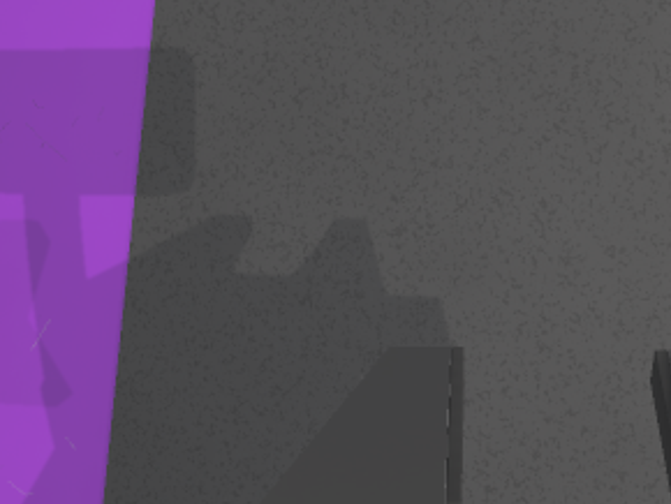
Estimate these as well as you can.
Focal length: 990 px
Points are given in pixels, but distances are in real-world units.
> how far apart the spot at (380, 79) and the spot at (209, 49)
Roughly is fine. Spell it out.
fifty-eight millimetres
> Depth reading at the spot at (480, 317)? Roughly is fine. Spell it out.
two hundred eighty-nine millimetres
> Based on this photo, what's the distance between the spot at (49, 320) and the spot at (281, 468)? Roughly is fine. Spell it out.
ninety-two millimetres
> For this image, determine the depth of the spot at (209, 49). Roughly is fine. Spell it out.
three hundred twelve millimetres
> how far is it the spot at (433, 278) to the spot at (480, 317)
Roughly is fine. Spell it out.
eighteen millimetres
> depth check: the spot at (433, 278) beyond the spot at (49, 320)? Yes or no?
no
